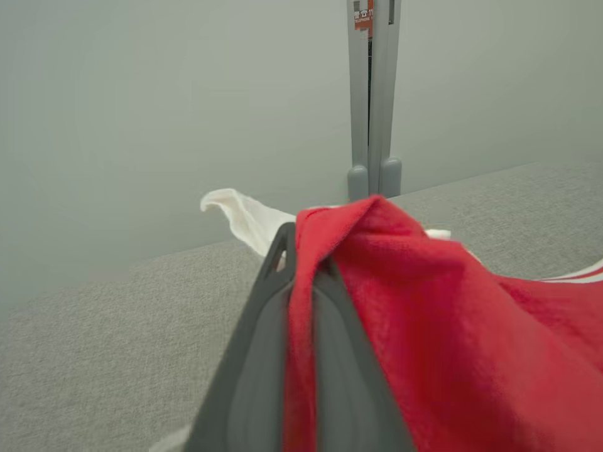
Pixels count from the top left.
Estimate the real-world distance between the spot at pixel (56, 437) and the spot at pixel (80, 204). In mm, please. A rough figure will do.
approximately 443 mm
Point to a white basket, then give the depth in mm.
I can't see the white basket here.
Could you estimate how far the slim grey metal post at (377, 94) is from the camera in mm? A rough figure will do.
approximately 498 mm
